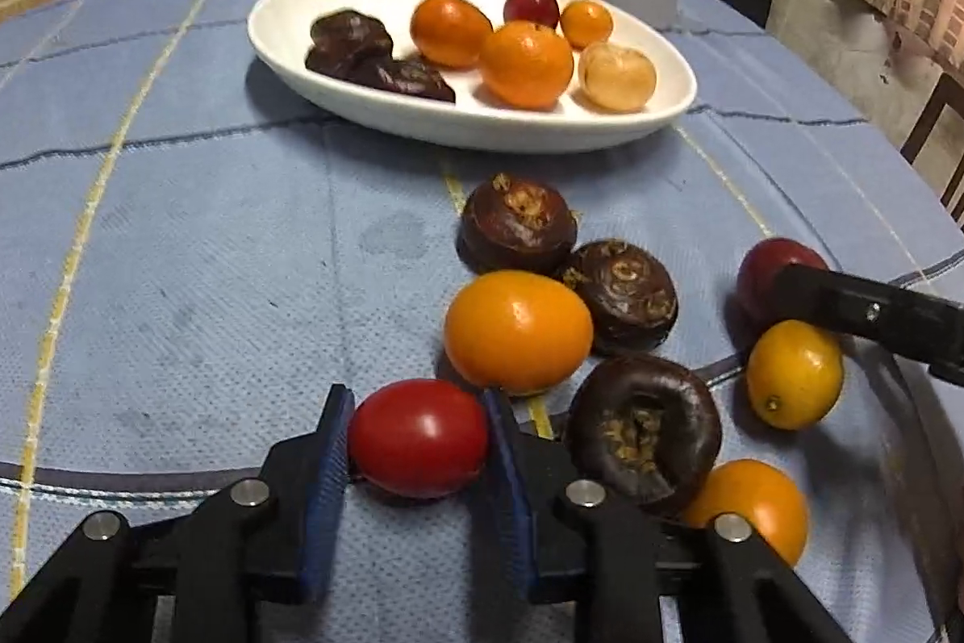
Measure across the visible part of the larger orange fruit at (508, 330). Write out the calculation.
True span ≈ 3.9 cm
Edges: (446, 315), (589, 350)
Span in pixels = sqrt((589 - 446)^2 + (350 - 315)^2) = 147 px
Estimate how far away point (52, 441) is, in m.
0.116
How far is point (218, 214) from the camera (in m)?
0.183
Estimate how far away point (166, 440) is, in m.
0.123
